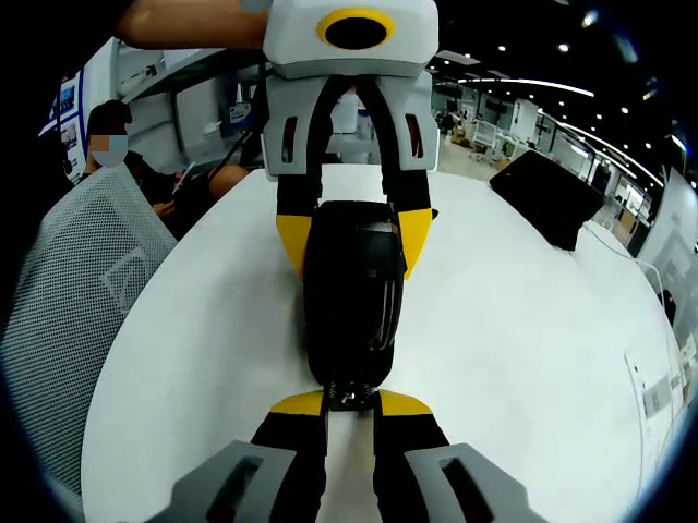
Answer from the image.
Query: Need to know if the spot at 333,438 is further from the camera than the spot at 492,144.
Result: No.
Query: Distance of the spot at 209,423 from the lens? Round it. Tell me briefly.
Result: Looks like 4 inches.
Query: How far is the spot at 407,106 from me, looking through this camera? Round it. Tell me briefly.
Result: Somewhere near 4 inches.
